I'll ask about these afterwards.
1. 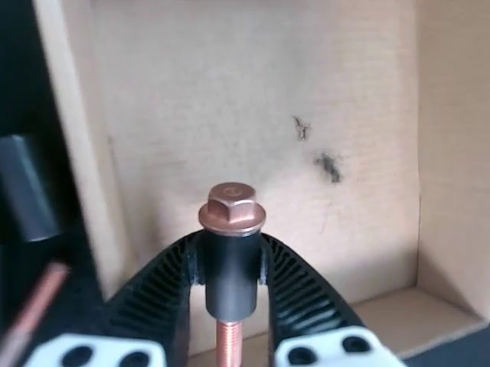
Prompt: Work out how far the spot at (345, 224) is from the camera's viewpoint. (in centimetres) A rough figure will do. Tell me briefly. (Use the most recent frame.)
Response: About 17 centimetres from the camera.

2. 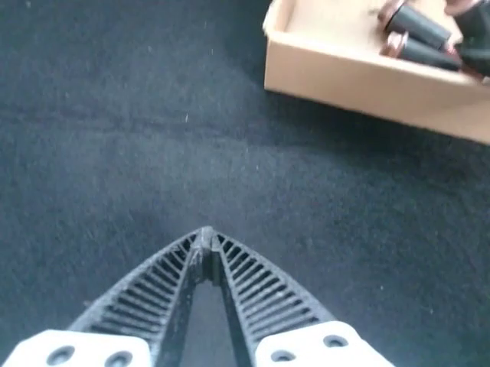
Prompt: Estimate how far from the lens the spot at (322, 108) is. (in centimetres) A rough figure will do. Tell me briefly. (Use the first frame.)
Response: Close to 16 centimetres.

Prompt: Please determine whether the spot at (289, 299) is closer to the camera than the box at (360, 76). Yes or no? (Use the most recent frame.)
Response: yes

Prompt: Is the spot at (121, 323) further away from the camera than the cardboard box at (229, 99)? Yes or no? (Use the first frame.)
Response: no

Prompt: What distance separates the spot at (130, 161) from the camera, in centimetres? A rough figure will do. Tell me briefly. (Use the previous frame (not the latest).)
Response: About 14 centimetres.

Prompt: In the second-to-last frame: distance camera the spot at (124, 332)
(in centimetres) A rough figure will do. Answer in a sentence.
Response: That's 8 centimetres.

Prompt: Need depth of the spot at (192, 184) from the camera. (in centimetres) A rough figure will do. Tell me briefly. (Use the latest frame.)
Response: 18 centimetres from the camera.

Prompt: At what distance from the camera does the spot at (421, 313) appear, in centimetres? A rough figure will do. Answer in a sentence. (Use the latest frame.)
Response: The camera is 16 centimetres from the spot at (421, 313).

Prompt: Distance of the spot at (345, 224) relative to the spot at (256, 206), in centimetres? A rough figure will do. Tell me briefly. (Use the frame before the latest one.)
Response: About 7 centimetres apart.

